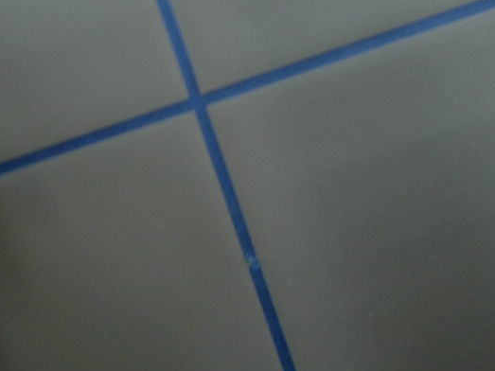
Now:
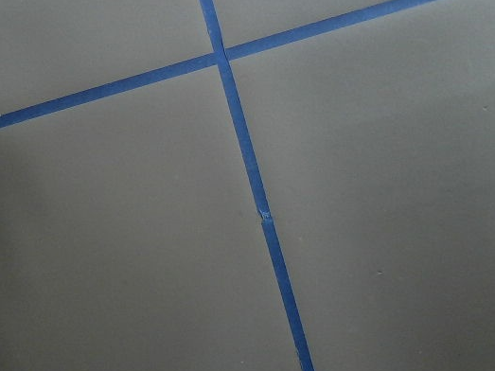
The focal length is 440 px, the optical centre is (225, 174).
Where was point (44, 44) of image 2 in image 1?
[18, 98]
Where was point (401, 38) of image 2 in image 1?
[382, 75]
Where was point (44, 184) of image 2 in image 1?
[27, 239]
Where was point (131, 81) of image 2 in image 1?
[107, 132]
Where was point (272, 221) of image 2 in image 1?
[259, 266]
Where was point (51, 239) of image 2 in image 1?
[37, 294]
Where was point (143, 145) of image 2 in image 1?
[123, 195]
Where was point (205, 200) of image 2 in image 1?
[190, 248]
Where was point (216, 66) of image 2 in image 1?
[193, 112]
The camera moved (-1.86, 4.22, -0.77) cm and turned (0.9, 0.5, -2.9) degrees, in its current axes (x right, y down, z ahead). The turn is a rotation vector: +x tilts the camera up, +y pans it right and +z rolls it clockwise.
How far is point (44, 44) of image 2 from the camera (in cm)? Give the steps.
In image 1: (18, 98)
Lens distortion: small
Corrected for the turn = (18, 98) rotated by (-0.9, -0.5, 2.9) degrees = (18, 94)
Shift in y = 94 − 44 = 50 px
Pixels from centre = 94 − 174 = -80 px
Depth = (focal length × move down − pixels from centre × move ahead) / shift = (440 × 4.22 − (-80) × (-0.77)) / 50 = (1856.8 − 61.6) / 50 = 1795.2 / 50 = 35.9 cm
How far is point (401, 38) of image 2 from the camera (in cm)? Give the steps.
In image 1: (382, 75)
Lens distortion: small
Corrected for the turn = (382, 75) rotated by (-0.9, -0.5, 2.9) degrees = (382, 90)
Shift in y = 90 − 38 = 52 px
Pixels from centre = 90 − 174 = -84 px
Depth = (focal length × move down − pixels from centre × move ahead) / shift = (440 × 4.22 − (-84) × (-0.77)) / 52 = (1856.8 − 64.68) / 52 = 1792.12 / 52 = 34.5 cm
